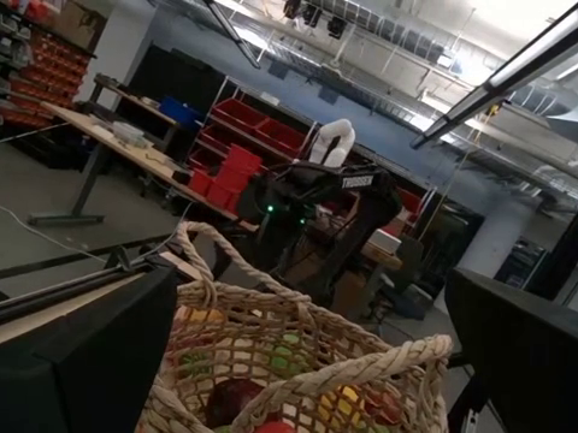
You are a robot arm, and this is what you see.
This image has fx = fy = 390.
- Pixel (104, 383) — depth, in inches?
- Approx. 2.8 in
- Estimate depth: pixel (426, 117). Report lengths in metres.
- Approx. 4.470 m
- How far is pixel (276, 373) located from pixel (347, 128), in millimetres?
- Approx. 2052 mm
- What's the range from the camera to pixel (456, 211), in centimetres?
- Approx. 468.4 cm
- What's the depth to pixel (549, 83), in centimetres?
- Approx. 344.2 cm
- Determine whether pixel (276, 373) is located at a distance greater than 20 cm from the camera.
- Yes
